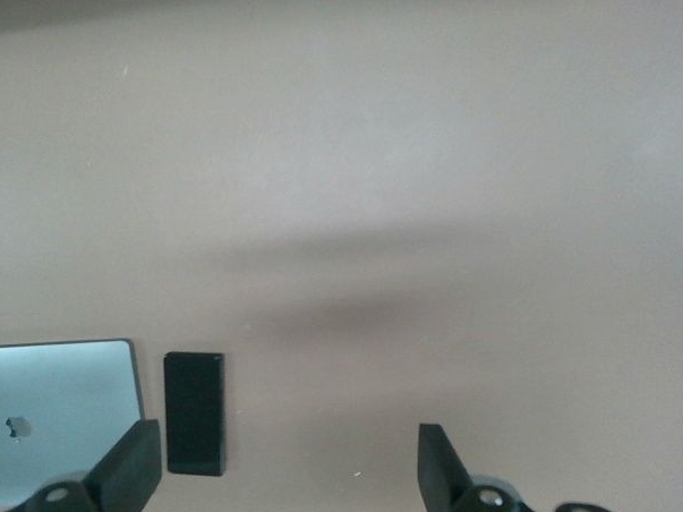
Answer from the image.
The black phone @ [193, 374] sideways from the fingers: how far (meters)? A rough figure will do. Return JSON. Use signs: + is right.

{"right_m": -0.14}

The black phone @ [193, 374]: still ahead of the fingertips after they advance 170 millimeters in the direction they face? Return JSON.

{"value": true}

